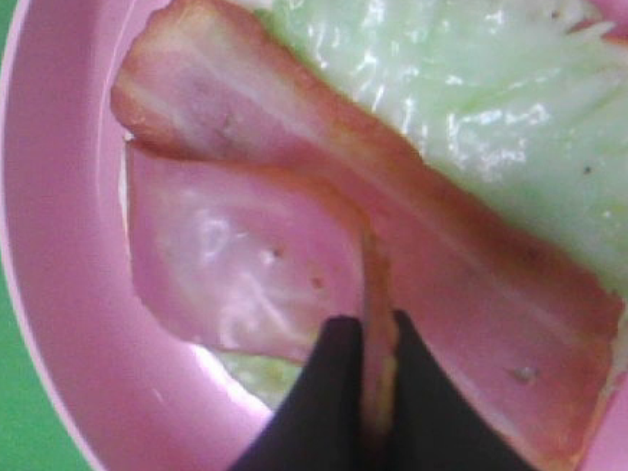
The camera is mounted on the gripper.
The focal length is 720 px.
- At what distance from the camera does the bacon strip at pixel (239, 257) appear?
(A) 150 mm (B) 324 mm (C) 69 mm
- (A)
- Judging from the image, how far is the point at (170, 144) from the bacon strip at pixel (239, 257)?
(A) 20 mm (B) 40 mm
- (B)
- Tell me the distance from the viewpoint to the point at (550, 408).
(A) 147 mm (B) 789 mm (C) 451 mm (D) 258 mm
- (A)
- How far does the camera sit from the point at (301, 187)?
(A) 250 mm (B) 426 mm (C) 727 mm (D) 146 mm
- (D)
